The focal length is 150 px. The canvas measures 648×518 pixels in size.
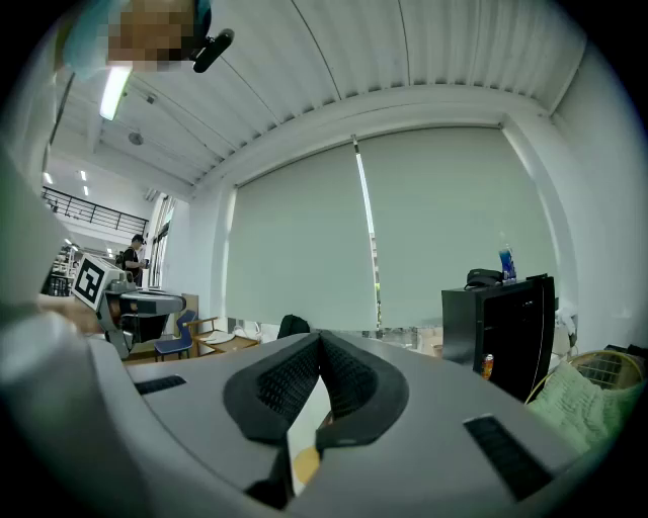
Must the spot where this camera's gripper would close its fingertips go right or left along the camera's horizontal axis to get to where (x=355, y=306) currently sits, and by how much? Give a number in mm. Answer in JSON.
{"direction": "right", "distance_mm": 258}

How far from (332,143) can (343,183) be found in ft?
1.747

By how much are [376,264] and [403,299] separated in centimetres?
32.3

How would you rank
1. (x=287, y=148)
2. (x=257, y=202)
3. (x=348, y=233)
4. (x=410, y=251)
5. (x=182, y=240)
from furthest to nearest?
1. (x=182, y=240)
2. (x=257, y=202)
3. (x=287, y=148)
4. (x=348, y=233)
5. (x=410, y=251)

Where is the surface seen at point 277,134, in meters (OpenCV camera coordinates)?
(-0.501, -1.358, 1.394)

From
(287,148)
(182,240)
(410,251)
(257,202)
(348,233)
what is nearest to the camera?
(410,251)

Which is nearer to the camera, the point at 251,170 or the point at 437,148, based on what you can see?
the point at 437,148

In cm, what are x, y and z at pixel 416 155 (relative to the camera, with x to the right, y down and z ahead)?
(83.2, -89.8, 108.7)

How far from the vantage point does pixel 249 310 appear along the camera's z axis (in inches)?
58.33

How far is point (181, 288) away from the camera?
5.951 ft

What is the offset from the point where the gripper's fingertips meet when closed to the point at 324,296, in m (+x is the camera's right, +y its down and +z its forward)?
(0.019, 0.281, 1.111)

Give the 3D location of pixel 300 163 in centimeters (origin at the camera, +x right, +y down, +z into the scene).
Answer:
(-25.6, -104.1, 155.0)

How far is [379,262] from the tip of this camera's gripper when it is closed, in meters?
1.070

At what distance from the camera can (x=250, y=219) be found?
1.686 metres

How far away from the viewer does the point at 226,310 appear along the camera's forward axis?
162.0 centimetres

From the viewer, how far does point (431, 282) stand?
0.924m

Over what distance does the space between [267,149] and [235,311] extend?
1.916 m

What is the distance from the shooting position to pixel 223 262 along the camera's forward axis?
5.568 ft

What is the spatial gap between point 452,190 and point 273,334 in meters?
2.015

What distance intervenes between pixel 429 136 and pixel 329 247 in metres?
1.462

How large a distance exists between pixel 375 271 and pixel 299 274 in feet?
2.113

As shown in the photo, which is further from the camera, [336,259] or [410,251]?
[336,259]

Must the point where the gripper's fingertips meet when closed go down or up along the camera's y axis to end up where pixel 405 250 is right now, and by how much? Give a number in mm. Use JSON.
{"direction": "up", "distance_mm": 94}

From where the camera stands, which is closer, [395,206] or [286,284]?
[395,206]

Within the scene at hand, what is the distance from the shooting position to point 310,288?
50.09 inches

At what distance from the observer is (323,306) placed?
1.209 meters

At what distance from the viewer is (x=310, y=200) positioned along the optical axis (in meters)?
1.416
